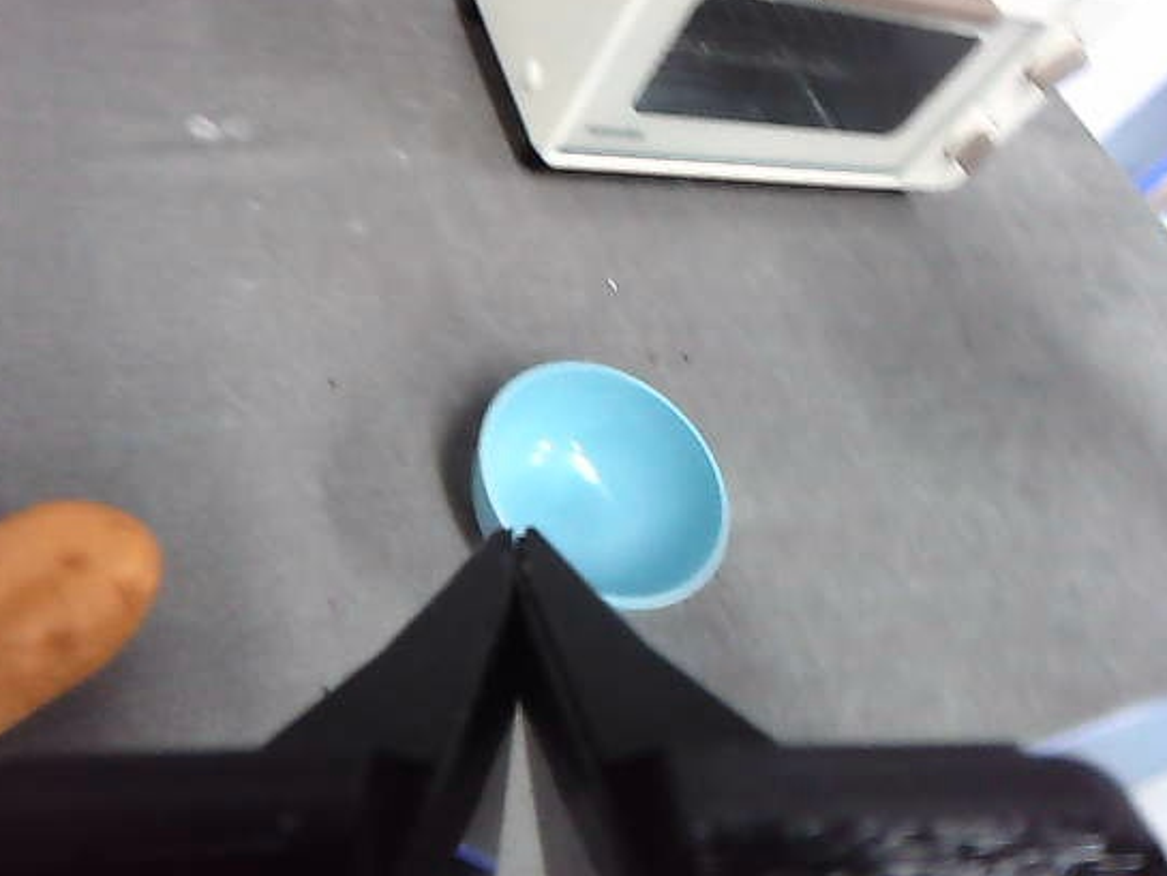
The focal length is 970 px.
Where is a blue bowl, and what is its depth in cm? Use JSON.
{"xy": [592, 461], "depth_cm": 48.0}
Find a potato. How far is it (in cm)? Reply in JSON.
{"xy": [39, 594], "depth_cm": 31.4}
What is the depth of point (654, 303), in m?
0.588
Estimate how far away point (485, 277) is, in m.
0.548
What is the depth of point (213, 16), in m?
0.584
